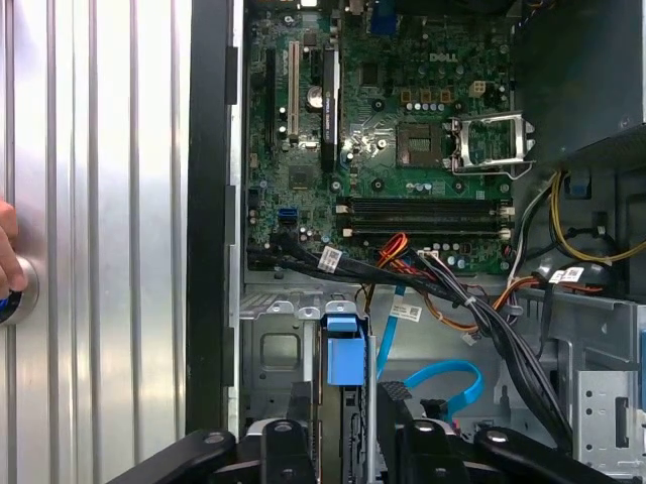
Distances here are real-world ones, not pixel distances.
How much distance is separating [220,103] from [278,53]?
0.624 ft

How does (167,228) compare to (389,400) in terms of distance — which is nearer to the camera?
(389,400)

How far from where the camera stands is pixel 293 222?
1.181ft

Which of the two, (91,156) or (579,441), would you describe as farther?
(91,156)

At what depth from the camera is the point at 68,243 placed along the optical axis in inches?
14.97

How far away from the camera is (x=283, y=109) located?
14.05 inches

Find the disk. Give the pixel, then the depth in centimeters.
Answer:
(343, 357), 22.6 centimeters

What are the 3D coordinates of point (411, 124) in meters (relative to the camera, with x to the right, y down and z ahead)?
(0.084, -0.113, 0.369)

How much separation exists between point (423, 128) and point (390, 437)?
30.7 cm

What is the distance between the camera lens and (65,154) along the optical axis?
38.0cm

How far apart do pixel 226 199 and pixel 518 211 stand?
289mm

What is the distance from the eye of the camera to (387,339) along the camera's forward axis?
0.32 meters

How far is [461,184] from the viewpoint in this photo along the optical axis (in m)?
0.37

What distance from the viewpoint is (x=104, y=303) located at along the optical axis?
38.0 cm

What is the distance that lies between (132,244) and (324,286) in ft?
0.61

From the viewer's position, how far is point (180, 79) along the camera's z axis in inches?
15.15

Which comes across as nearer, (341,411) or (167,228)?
(341,411)

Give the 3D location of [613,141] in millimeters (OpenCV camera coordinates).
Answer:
(197, -71, 266)
